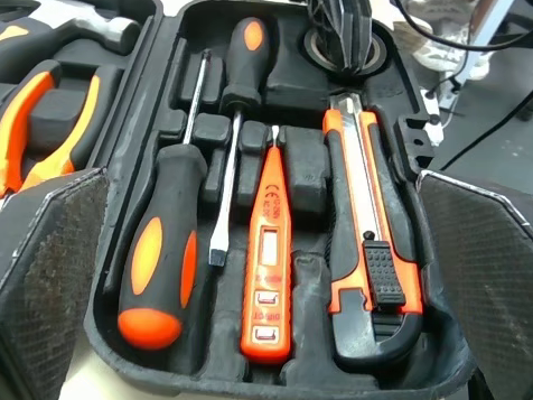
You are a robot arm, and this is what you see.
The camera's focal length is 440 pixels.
To pick up the small orange screwdriver near (x=265, y=343), how wide is it across?
My estimate is 1.9 centimeters.
Checking: how far is the small orange screwdriver near (x=265, y=343) from my camera right now?
Close to 16.4 centimeters.
